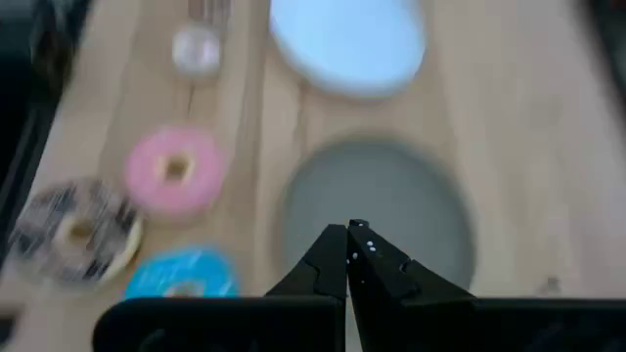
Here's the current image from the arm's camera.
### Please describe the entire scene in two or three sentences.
A blurry view from above shows a light wooden surface with a round grey item and a pale, plate-like item on it. To the left are three ring-shaped objects resembling doughnuts: one pink, one bright blue and one with a dark and light pattern. The black gripper is visible at the bottom of the picture.

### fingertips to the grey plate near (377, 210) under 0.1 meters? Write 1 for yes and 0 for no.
0

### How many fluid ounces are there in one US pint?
16 fluid ounces

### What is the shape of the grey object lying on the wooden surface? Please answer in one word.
Round

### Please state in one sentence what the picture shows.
The picture shows a black gripper above a wooden surface holding several doughnut-like rings and round, plate-like items.

